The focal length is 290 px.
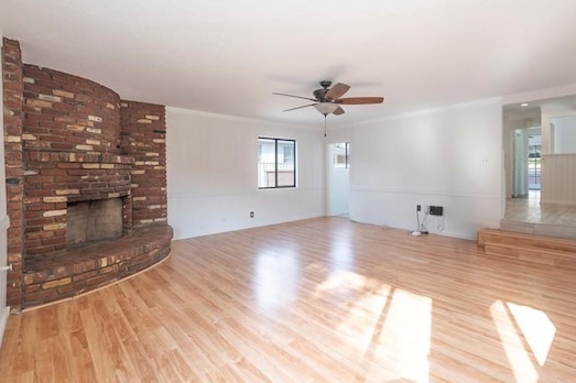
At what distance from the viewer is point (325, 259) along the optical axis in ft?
14.3

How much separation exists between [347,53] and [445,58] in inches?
43.2

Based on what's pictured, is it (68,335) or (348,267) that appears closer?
(68,335)

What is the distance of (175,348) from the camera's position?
2.28 m

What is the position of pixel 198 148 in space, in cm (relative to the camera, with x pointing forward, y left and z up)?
(593, 175, 87)

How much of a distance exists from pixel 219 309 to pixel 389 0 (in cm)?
295

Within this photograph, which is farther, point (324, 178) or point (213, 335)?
point (324, 178)

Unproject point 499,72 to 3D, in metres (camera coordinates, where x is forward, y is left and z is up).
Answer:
(3.42, -2.62, 1.48)

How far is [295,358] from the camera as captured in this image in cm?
210

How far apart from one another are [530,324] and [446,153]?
377cm

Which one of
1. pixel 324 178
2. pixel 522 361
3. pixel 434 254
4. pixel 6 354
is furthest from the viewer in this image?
pixel 324 178

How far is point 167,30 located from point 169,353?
8.38ft

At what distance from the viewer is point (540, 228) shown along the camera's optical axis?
14.3ft

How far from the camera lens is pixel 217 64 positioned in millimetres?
3274

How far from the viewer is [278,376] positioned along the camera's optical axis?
1.91 m

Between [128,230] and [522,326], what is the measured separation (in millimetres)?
5000

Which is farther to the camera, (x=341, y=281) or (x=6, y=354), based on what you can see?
(x=341, y=281)

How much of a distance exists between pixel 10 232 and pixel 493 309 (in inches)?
176

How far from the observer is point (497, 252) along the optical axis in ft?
14.1

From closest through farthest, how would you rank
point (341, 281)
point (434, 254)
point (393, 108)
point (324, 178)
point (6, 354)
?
point (6, 354), point (341, 281), point (434, 254), point (393, 108), point (324, 178)

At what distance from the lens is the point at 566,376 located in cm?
177

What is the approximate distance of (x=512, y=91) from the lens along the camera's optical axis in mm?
4317

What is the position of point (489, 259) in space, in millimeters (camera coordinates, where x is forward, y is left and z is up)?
(4164, -2962, -989)
